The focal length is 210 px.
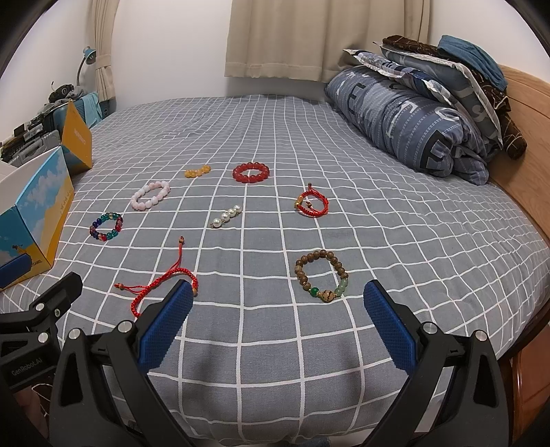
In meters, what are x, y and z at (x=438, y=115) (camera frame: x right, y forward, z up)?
(0.428, 0.397, 0.294)

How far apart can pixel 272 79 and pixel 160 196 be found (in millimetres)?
1094

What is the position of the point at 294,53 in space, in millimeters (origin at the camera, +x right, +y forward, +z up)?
(68, 838, 886)

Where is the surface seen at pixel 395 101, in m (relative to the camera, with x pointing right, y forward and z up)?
(0.375, 0.538, 0.400)

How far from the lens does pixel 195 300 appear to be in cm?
17.9

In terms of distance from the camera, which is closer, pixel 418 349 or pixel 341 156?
pixel 418 349

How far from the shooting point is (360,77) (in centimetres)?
74.3

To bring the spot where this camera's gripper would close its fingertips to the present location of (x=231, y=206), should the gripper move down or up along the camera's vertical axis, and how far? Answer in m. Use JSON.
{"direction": "up", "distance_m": 0.062}

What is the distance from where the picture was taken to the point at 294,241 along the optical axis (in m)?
0.26

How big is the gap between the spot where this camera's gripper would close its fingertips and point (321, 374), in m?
0.09

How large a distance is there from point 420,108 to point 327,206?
0.47 meters

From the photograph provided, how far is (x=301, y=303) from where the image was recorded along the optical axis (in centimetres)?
19.0

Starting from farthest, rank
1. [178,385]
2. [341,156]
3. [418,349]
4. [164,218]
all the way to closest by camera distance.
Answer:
[341,156] > [164,218] > [178,385] > [418,349]

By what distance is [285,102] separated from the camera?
3.306ft

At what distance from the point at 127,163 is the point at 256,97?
2.840 feet

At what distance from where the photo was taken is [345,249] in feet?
0.83

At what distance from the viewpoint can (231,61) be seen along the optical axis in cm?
86.7

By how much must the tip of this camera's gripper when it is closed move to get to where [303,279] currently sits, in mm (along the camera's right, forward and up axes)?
(22, 81, -20)

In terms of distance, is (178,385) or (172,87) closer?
(178,385)

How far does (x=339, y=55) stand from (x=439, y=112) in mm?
770

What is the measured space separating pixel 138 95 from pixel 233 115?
81.4 cm

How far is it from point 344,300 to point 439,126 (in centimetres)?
52.3

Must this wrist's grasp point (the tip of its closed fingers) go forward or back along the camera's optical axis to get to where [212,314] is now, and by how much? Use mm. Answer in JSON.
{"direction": "forward", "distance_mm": 41}

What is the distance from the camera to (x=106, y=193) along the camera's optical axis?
0.31 meters

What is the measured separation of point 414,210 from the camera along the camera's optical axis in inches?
13.01

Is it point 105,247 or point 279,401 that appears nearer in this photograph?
point 279,401

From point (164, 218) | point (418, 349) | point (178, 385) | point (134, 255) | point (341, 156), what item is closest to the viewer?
point (418, 349)
